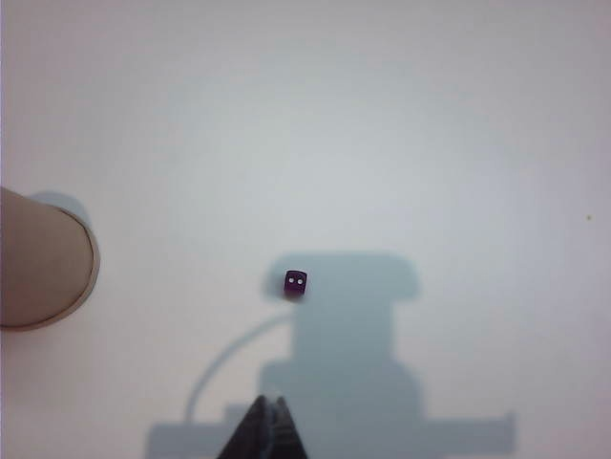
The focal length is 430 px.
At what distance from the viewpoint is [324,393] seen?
240mm

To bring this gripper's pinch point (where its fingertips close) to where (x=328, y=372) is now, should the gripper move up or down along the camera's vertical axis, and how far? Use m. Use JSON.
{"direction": "down", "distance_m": 0.043}

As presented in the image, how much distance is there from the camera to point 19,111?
0.925 feet

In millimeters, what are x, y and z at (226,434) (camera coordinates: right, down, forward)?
(-45, 110, 233)

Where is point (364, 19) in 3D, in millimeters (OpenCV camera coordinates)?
(38, -148, 311)

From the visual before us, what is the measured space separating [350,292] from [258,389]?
0.246 feet

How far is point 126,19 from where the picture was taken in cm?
30.4

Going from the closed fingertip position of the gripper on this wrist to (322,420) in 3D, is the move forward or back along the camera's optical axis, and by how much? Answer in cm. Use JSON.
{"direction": "forward", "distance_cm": 14.0}

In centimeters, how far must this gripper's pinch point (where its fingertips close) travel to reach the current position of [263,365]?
15.3

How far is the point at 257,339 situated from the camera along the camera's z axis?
0.810 feet

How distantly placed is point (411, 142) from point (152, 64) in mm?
182

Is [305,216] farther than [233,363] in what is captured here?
Yes

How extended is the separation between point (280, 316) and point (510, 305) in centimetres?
13.5

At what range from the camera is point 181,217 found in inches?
10.46

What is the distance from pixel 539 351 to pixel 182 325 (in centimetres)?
20.5

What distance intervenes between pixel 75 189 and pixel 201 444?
0.548 ft

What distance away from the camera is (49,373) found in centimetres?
23.8

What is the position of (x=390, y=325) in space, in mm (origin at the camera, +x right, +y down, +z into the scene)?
(46, 56, 252)

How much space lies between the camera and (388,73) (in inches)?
11.77

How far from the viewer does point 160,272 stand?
0.840ft

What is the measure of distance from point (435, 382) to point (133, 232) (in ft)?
0.643

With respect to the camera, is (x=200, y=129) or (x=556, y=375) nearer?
(x=556, y=375)

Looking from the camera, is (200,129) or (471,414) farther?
(200,129)

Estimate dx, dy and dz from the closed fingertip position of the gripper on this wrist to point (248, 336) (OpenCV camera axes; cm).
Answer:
(-2.7, 2.4, 15.1)

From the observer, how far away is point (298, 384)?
24.1 centimetres
